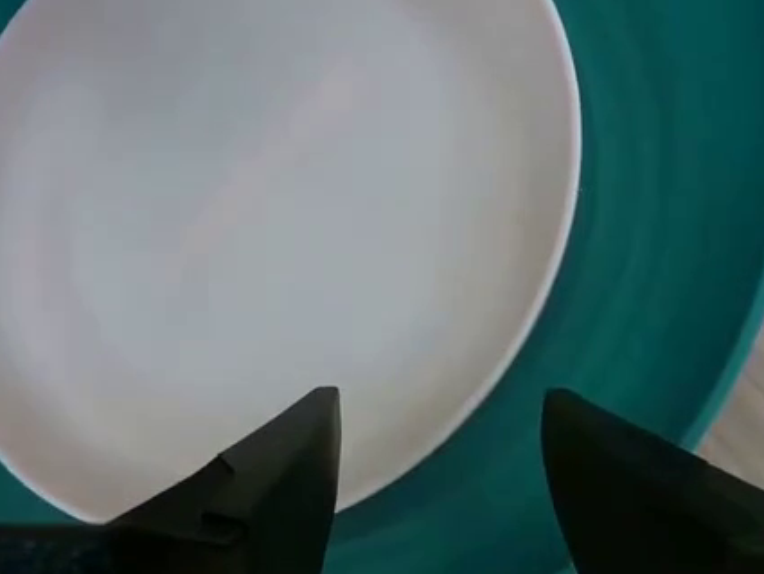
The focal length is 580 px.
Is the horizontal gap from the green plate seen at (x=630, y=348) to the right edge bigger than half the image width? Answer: no
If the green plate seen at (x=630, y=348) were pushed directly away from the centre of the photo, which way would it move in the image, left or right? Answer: right
